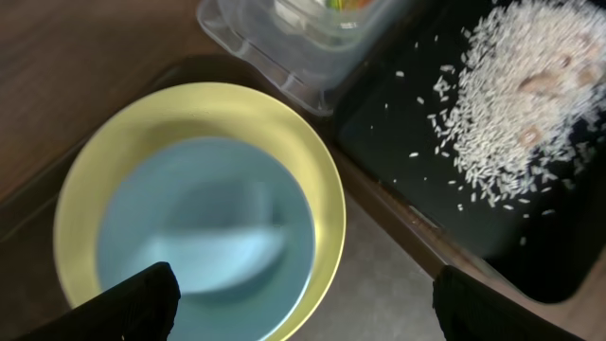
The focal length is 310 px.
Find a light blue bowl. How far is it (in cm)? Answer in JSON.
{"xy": [209, 213], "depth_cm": 21.7}
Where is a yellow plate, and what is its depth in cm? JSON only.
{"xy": [201, 109], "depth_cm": 22.1}
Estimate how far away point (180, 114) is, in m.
0.221
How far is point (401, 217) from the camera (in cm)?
21.4
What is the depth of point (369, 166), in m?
0.230
